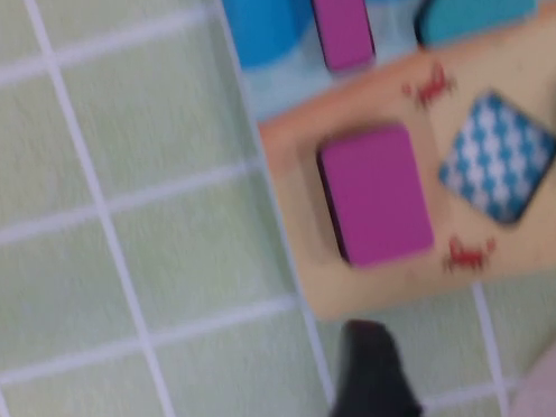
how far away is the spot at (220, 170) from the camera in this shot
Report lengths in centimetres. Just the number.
18.6
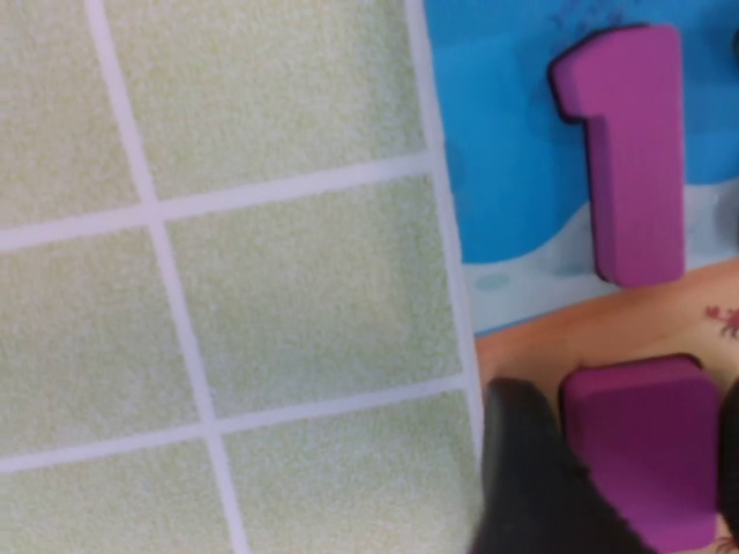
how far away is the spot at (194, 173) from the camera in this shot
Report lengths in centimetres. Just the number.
11.3
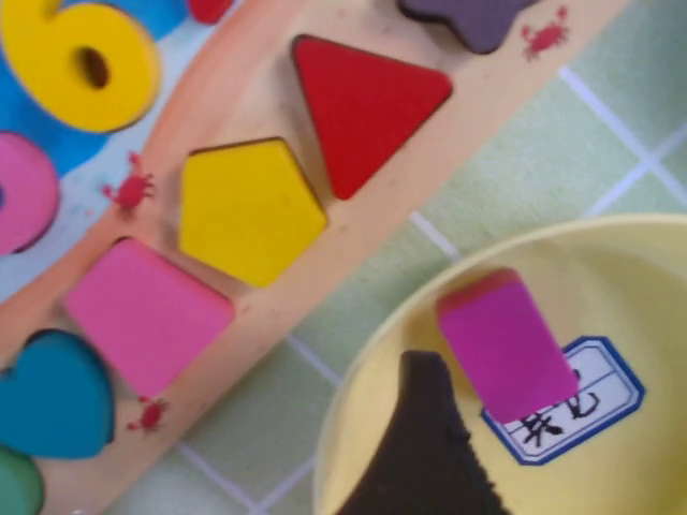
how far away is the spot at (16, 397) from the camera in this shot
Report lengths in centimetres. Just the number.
17.4
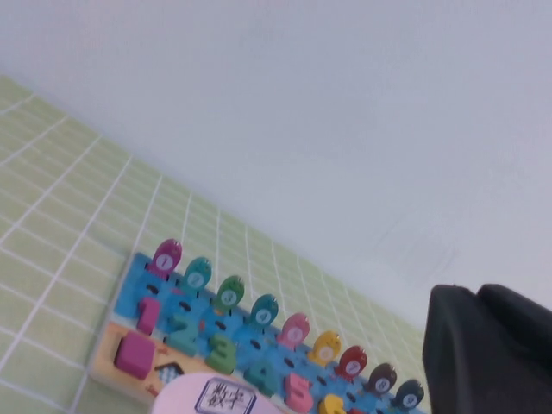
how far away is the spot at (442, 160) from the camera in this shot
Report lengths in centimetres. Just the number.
80.3
